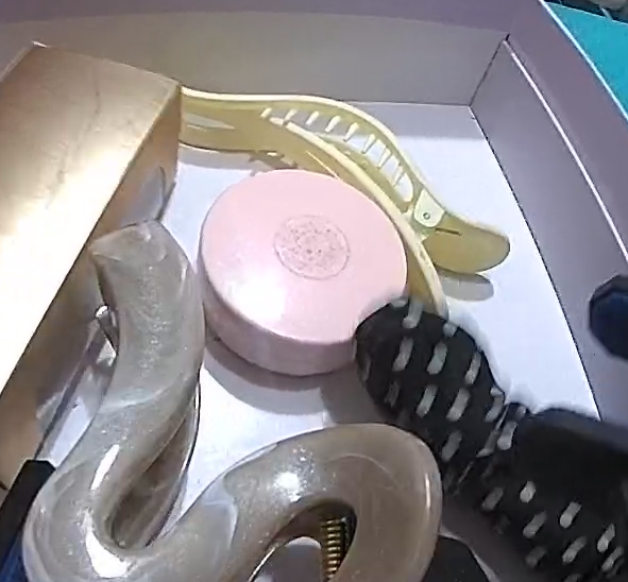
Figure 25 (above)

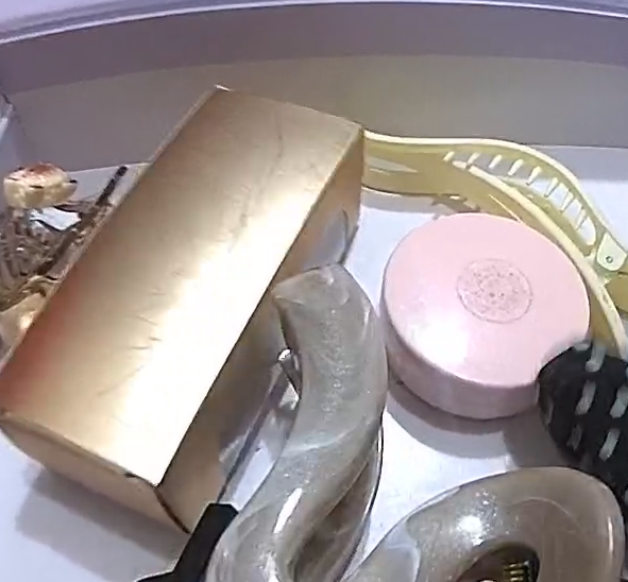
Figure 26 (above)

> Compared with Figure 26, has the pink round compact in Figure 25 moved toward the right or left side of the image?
left
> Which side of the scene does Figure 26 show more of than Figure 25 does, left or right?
left
